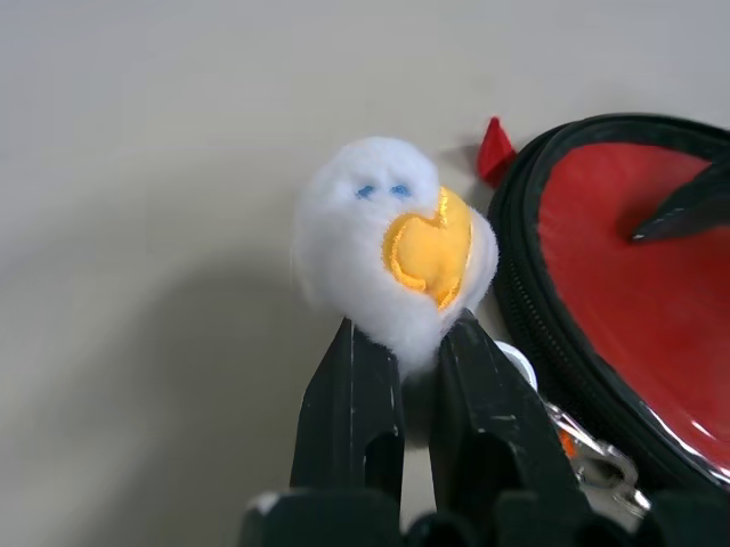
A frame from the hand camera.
From where this photo was taken, how far away is the spot at 656,173? Give it in millimetres.
=> 187 mm
From where this photo was taken, how far away is the white plush charm seen at 394,246? Give it in millimetres.
=> 74 mm
From where this photo was taken, how far away is the spot at 374,391? Give it in millimetres.
=> 64 mm
From where this photo was taken, how far away is the spot at 672,158? Give it in millimetres.
=> 195 mm
From where this photo was taken, how far away is the spot at 561,207? Give it in millimetres.
=> 162 mm
From where this photo was taken, how far away is the spot at 387,416? Give it in millimetres.
=> 62 mm
how far away is the spot at 634,448 from the camera in this shot
Give it in millimetres.
=> 116 mm
